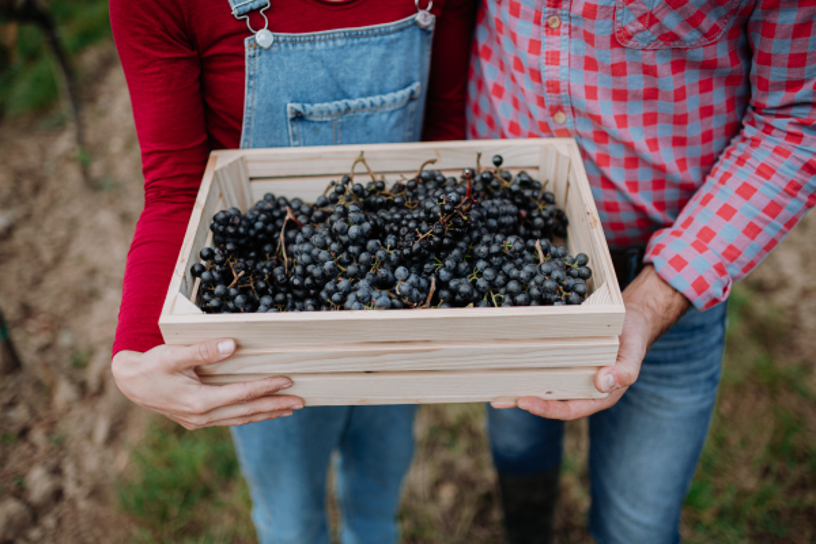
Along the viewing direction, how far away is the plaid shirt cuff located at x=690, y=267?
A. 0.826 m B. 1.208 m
A

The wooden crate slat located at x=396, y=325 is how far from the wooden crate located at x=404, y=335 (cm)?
1.7 cm

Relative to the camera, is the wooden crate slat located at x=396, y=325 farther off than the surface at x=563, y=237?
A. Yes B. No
B

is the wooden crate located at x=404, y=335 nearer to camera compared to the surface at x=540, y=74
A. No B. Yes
B

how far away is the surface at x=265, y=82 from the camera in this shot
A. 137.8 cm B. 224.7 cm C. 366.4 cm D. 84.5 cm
D

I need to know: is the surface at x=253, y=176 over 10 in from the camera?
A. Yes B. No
A

